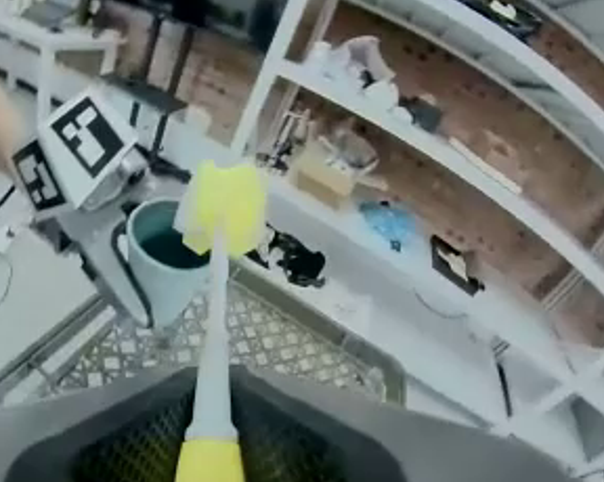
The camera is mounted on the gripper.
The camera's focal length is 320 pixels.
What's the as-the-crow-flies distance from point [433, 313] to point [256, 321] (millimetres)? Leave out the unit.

1588

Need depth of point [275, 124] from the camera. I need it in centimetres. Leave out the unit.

172.3

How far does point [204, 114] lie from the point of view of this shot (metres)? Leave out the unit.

1.815

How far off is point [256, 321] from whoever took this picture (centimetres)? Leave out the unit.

62.9

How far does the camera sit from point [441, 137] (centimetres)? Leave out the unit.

125.5

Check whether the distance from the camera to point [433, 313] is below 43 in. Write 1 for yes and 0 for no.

0

